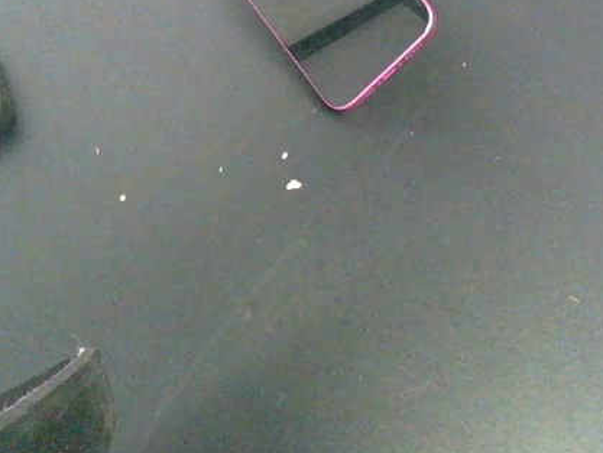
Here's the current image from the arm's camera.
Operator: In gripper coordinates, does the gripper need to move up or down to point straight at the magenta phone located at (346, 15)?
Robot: Move the gripper up.
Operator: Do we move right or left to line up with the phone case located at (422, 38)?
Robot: I'm going with right.
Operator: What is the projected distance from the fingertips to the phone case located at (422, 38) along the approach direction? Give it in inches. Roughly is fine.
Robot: Estimated 8in.
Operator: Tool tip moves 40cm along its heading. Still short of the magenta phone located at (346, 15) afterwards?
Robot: Nope
